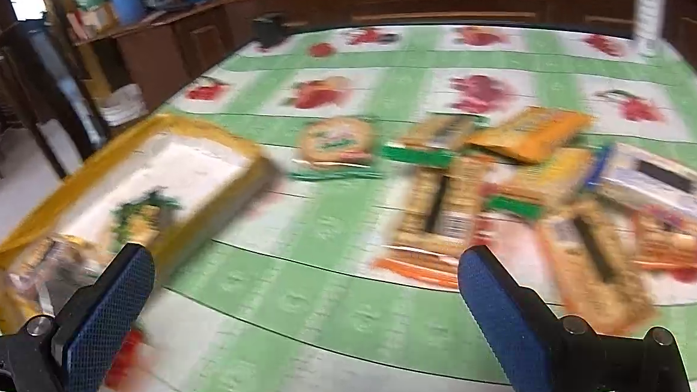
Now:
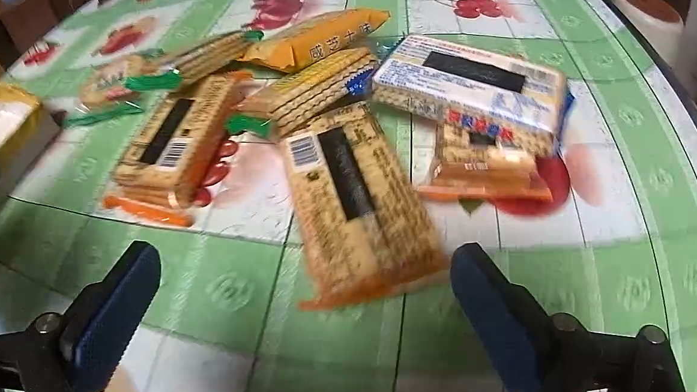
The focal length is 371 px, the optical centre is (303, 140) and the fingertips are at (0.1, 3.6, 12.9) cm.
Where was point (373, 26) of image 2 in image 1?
[582, 128]
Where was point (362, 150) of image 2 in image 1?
[598, 233]
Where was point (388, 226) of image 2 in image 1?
[624, 287]
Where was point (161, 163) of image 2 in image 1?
[444, 233]
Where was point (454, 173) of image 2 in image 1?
[653, 251]
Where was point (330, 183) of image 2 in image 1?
[586, 257]
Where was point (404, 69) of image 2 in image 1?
[622, 172]
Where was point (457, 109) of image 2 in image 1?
[657, 205]
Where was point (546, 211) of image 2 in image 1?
out of view
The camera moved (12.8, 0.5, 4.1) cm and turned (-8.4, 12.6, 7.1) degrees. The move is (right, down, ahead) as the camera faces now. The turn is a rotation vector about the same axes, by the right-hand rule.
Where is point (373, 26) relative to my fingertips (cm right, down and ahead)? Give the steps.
Match in image 1: (582, 128)
Lens distortion: too large to triangulate
Estimated depth ≈ 25.6 cm
Right of the camera ≈ 5.0 cm
Down from the camera ≈ -8.2 cm
Offset = (right, down, depth) - fingertips = (5.0, -8.2, 25.6) - (0.1, 3.6, 12.9) = (4.9, -11.8, 12.7) cm
Between the fingers? no
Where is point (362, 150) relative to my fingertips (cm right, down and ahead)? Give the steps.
Match in image 1: (598, 233)
Lens distortion: too large to triangulate
Estimated depth ≈ 18.7 cm
Right of the camera = (x - centre x) · depth / focal length = (362 - 303) · 18.7 / 371 = 3.0 cm
Down from the camera = (y - centre y) · depth / focal length = (150 - 140) · 18.7 / 371 = 0.5 cm
Offset = (right, down, depth) - fingertips = (3.0, 0.5, 18.7) - (0.1, 3.6, 12.9) = (2.9, -3.1, 5.8) cm
Between the fingers? no
